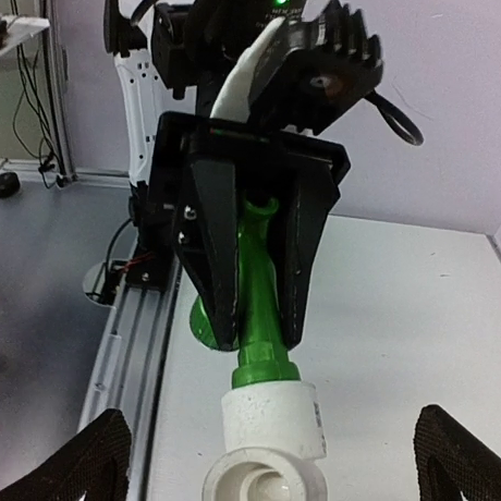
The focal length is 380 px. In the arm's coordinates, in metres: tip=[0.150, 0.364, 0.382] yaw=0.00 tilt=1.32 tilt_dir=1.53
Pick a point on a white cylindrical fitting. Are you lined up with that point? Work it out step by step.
White cylindrical fitting: at (275, 414)
Where the gripper would land if lowered vertically: (272, 444)
Error right in the picture: about 0.001 m
Error up in the picture: about 0.012 m
Picture right, in the arm's axes = (cos(yaw), sin(yaw)) = (cos(0.00), sin(0.00)) = (1.000, 0.000)
Picture up, in the arm's axes = (-sin(yaw), cos(yaw)) = (0.000, 1.000)
Move = error right * picture right + error up * picture up = 0.001 * (1.000, 0.000) + 0.012 * (0.000, 1.000) = (0.001, 0.012) m
Goal = tip + move = (0.150, 0.364) + (0.001, 0.012) = (0.151, 0.376) m
Length of the move = sqrt(0.001^2 + 0.012^2) = 0.012 m
Lined up (within 0.02 m)? 0.012 < 0.02, so yes
